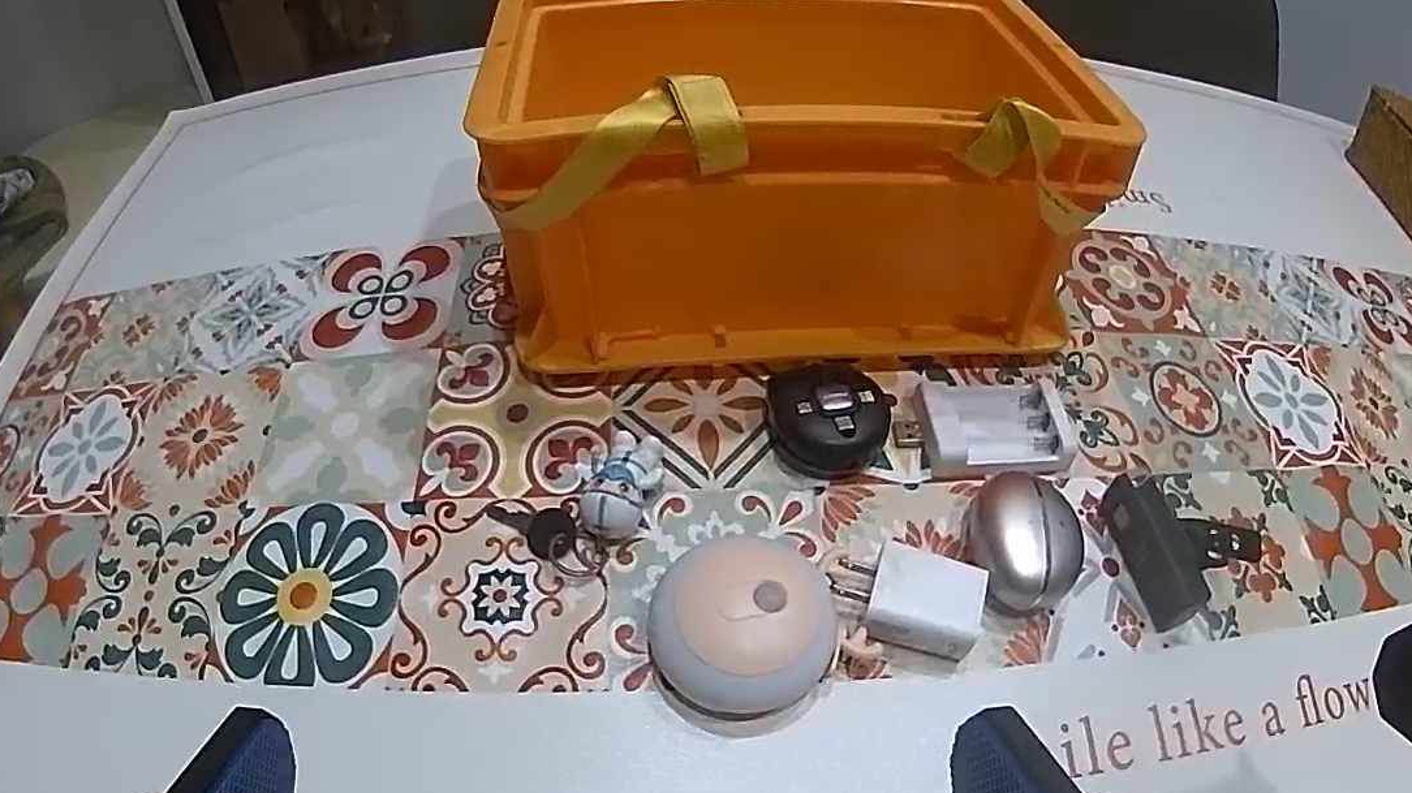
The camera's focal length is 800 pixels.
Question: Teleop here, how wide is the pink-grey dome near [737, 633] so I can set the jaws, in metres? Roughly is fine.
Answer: 0.07

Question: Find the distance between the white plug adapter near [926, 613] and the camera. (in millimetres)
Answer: 289

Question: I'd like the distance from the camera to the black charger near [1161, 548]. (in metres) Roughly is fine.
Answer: 0.29

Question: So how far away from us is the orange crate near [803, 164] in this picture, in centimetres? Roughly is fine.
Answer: 29

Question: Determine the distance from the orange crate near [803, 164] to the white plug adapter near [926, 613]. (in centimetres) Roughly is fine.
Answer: 18

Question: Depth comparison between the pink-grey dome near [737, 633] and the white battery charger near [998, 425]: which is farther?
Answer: white battery charger

